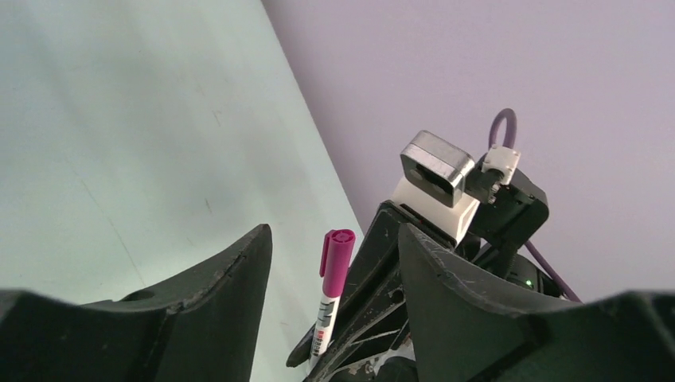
the magenta cap at pixel 341,238 depth: 158 millimeters
lateral correction for the magenta cap at pixel 341,238: 3 millimeters right
